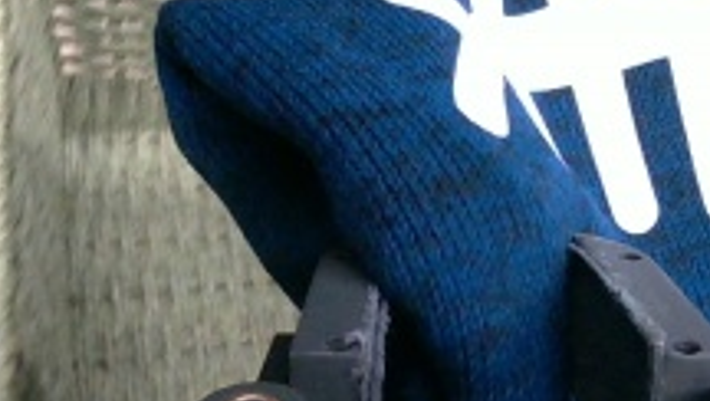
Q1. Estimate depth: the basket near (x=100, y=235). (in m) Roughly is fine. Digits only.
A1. 0.30

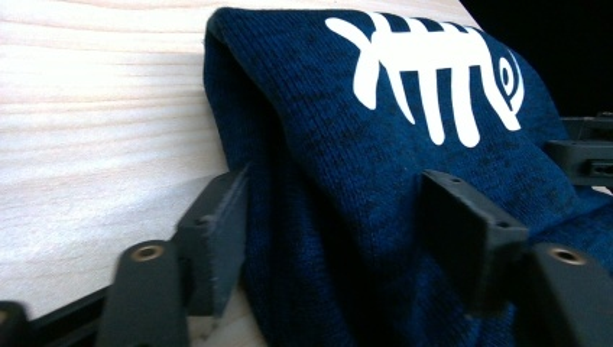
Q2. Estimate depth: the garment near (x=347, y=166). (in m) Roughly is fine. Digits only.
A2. 0.08

